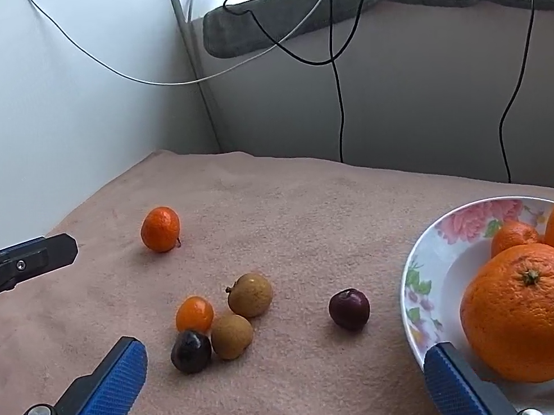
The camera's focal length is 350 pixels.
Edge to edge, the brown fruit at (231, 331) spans 0.027 m.
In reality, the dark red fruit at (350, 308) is 0.024 m wide.
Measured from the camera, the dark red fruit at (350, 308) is 0.197 m away.
